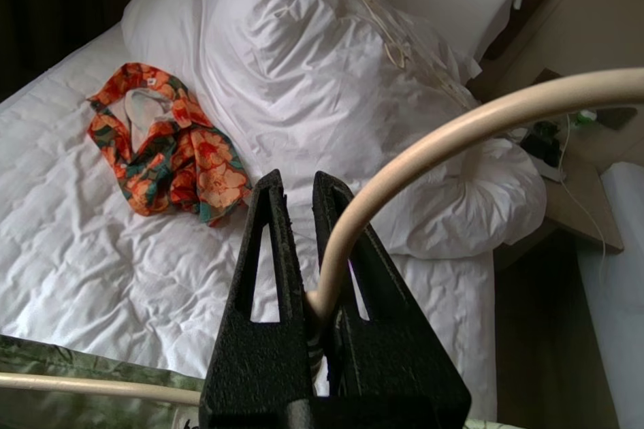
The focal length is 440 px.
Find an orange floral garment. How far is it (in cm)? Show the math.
Pixel: (170, 155)
Opposite edges: (118, 181), (206, 117)
Apparent size = √((206 - 118)² + (181 - 117)²) = 109 px
Physical size ≈ 22.3 cm
Depth = focal length · physical size / apparent size = 440 · 22.3 / 109 = 90.0 cm
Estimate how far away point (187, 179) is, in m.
0.845
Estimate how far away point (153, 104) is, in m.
0.938
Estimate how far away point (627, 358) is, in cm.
119.6
